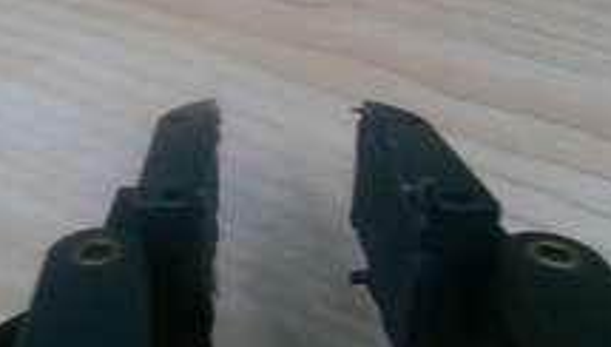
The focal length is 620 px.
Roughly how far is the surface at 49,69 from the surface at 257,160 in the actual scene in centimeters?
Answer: about 6.0 cm
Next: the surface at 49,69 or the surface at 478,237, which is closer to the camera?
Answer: the surface at 478,237
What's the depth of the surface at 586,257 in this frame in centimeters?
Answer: about 7.6 cm
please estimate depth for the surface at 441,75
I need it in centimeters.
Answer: about 16.1 cm
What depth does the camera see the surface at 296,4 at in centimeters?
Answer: about 17.0 cm
